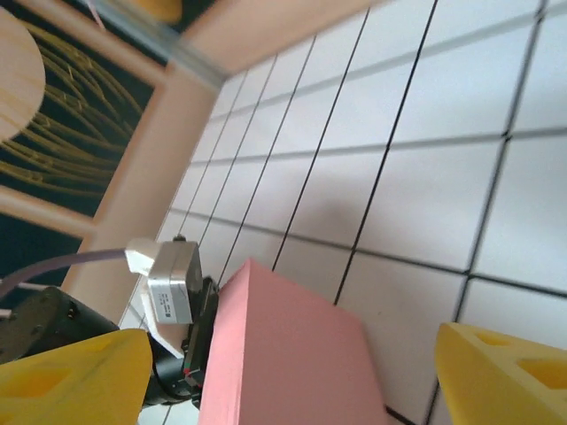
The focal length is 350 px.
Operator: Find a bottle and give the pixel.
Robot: not in view
Operator: I want to know how far the spot at pixel (56, 223) is from the camera. Report lengths in cm. Roughly is fine. Write numbers in words.
Robot: sixty-seven centimetres
Operator: How do the spot at pixel (110, 316) and the spot at pixel (556, 319) compare, which is closer to the camera?
Robot: the spot at pixel (556, 319)
Operator: Check: the box at pixel (292, 355) nearer than 10 centimetres to camera?
Robot: no
